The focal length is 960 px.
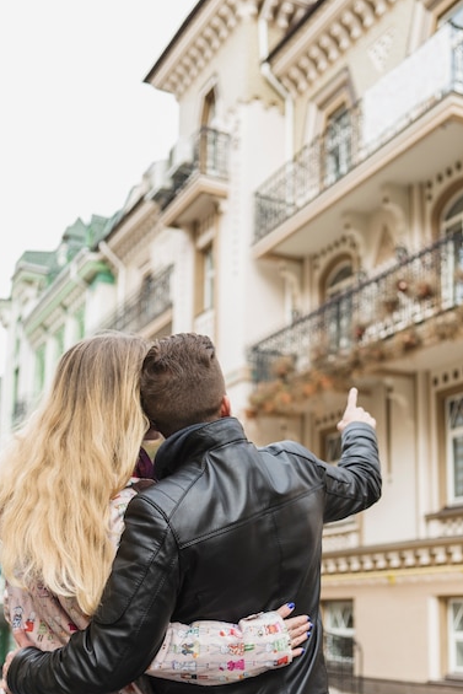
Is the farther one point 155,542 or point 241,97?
point 241,97

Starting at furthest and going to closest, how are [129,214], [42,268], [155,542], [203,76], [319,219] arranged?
[42,268]
[129,214]
[203,76]
[319,219]
[155,542]

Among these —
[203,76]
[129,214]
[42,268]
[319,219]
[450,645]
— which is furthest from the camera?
[42,268]

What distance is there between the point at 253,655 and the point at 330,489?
1.66 ft

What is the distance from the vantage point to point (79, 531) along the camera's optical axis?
234 centimetres

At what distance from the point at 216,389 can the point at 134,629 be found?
2.06 feet

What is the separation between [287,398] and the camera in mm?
16732

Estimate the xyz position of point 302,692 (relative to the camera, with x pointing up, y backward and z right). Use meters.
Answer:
(-0.85, -2.37, 0.18)

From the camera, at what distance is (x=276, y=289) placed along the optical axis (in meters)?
19.6

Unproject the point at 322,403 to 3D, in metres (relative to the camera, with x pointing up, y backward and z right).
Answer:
(-1.01, -17.23, 1.63)

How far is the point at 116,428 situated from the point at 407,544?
1290 cm

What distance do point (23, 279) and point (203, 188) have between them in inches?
821

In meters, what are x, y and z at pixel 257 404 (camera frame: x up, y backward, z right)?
(-1.05, -17.55, 0.47)

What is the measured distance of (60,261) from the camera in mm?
38132

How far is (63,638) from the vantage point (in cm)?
240

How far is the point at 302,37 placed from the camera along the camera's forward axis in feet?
62.3

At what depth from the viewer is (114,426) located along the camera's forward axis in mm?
2488

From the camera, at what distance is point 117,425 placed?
8.17 feet

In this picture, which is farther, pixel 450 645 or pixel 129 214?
pixel 129 214

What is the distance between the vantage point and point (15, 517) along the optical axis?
243 centimetres

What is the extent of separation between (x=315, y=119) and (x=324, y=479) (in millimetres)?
17588

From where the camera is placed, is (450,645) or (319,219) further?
(319,219)

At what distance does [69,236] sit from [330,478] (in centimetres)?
3656
